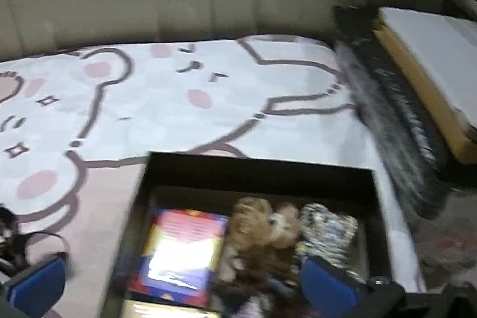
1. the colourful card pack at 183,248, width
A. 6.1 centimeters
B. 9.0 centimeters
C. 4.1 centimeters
A
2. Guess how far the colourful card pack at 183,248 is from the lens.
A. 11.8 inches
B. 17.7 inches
A
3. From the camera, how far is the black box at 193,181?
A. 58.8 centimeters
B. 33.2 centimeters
B
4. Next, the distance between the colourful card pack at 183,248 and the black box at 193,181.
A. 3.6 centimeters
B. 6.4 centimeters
B
